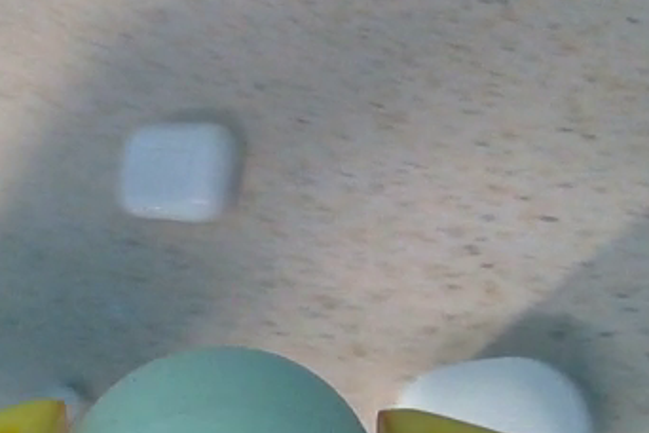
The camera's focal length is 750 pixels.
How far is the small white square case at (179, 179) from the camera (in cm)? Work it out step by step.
True size ~ 4.4 cm
Opposite edges: (179, 122), (179, 221)
Size in the image = 221 - 122 = 99 px
Depth = focal length * true size / size in the image = 750 * 4.4 / 99 = 33.3 cm
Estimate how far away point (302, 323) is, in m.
0.296
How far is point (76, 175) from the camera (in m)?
0.390
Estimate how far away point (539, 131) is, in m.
0.265
